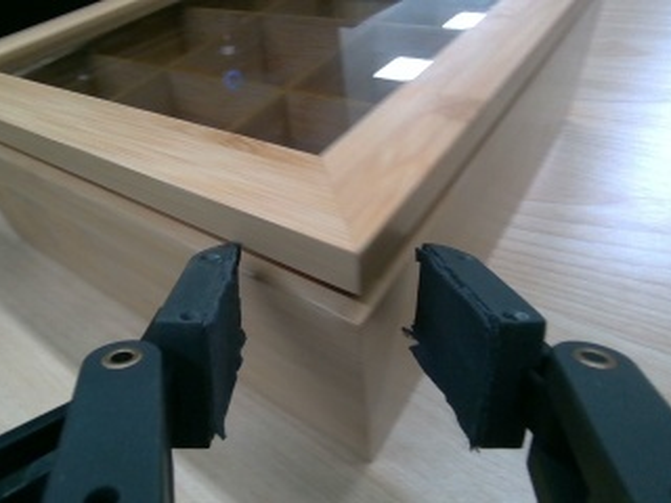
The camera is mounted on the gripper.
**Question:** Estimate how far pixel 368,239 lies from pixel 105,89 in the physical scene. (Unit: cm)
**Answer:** Around 22.7 centimetres, point to point.

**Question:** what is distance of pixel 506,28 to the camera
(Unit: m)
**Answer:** Roughly 0.172 metres from the viewpoint.

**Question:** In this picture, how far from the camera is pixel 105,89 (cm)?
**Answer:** The depth is 24.3 centimetres.

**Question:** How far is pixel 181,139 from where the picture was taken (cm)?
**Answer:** 12.2 centimetres or so.

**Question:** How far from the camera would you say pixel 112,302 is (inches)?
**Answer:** Roughly 8.2 inches from the viewpoint.

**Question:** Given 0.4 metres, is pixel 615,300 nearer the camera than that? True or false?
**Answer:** true

